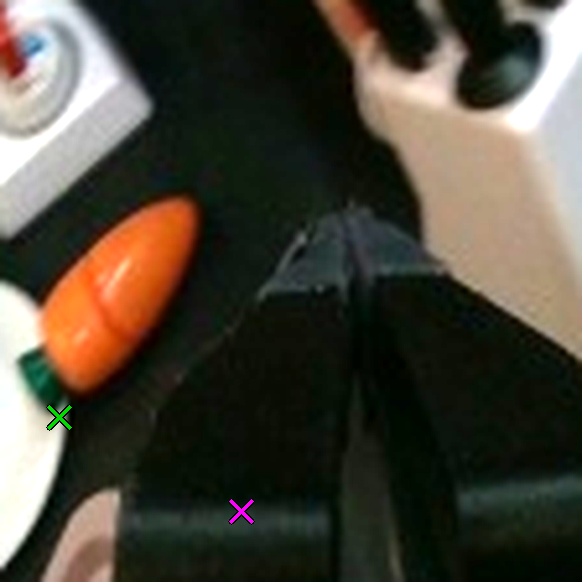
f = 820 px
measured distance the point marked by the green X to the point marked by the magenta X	254 mm
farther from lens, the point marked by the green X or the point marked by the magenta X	the point marked by the green X
